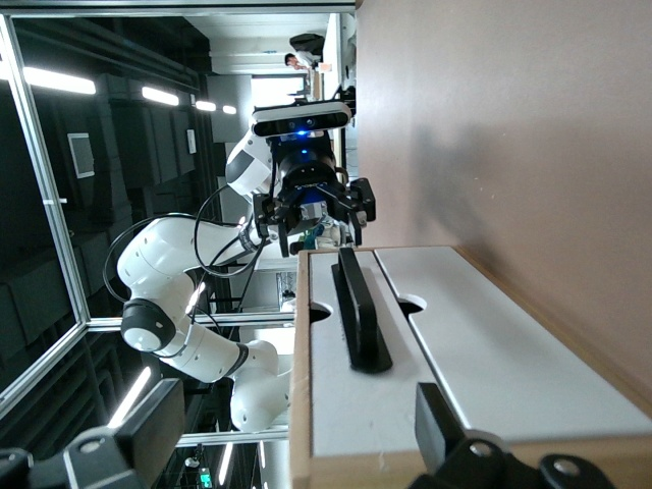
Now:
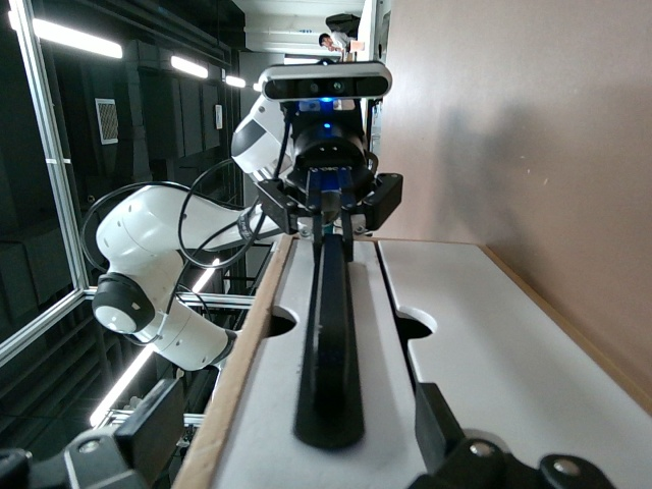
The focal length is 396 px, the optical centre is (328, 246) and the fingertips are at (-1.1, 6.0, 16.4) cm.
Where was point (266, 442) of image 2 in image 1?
[336, 375]
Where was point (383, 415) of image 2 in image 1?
[401, 353]
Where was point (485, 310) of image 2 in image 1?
[459, 291]
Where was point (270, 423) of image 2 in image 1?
[335, 366]
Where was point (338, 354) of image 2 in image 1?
[372, 321]
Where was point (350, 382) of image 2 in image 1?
[380, 337]
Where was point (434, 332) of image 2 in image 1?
[425, 308]
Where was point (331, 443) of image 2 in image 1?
[375, 370]
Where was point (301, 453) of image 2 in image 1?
[358, 377]
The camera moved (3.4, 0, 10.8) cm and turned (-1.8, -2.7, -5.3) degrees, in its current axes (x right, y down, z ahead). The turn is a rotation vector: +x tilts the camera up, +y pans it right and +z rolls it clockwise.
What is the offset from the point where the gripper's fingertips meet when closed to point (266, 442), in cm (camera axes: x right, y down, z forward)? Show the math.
Match in image 1: (336, 375)
Lens distortion: small
Corrected for the turn = (336, 375) rotated by (1.8, 2.7, 5.3) degrees = (343, 363)
Shift in y = 363 - 442 = -79 px
Pixels from centre = 363 - 246 = 117 px
Depth = (focal length · move down - pixels from centre · move ahead) / shift = (396 · 0 - 117 · 10.8) / (-79) = (0 - 1263.6) / (-79) = -1263.6 / (-79) = 16.0 cm
Right of the camera = (x - centre x) · depth / focal length = (266 - 328) · 16.0 / 396 = -2.5 cm
Down from the camera = (y - centre y) · depth / focal length = (442 - 246) · 16.0 / 396 = 7.9 cm
Offset = (right, down, depth) - fingertips = (-2.5, 7.9, 16.0) - (-1.1, 6.0, 16.4) = (-1.4, 1.9, -0.4) cm
Between the fingers? no
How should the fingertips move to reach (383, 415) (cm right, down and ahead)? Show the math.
Match in image 1: (401, 353)
Lens distortion: small
Corrected for the turn = (401, 353) rotated by (1.8, 2.7, 5.3) degrees = (410, 348)
Shift in y = 348 - 415 = -67 px
Pixels from centre = 348 - 246 = 102 px
Depth = (focal length · move down - pixels from centre · move ahead) / shift = (396 · 0 - 102 · 10.8) / (-67) = (0 - 1101.6) / (-67) = -1101.6 / (-67) = 16.4 cm
Right of the camera = (x - centre x) · depth / focal length = (383 - 328) · 16.4 / 396 = 2.3 cm
Down from the camera = (y - centre y) · depth / focal length = (415 - 246) · 16.4 / 396 = 7.0 cm
Offset = (right, down, depth) - fingertips = (2.3, 7.0, 16.4) - (-1.1, 6.0, 16.4) = (3.4, 1.0, 0.0) cm
Between the fingers? maybe
